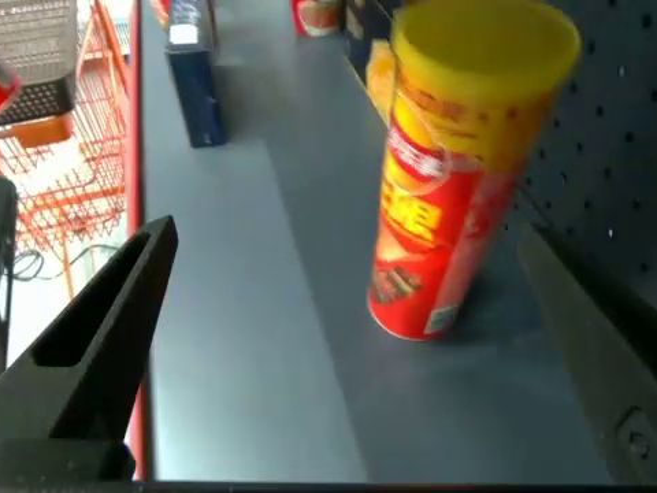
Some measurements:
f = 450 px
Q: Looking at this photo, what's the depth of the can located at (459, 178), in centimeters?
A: Around 21.9 centimeters.
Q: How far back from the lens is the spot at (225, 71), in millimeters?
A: Roughly 571 millimeters.
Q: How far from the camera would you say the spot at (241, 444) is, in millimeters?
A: 293 millimeters or so.
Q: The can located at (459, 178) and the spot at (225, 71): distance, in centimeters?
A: Roughly 44.8 centimeters in a straight line.
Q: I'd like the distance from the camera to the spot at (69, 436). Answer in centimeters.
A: Looks like 6.7 centimeters.
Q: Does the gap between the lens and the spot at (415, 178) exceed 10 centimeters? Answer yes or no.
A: Yes
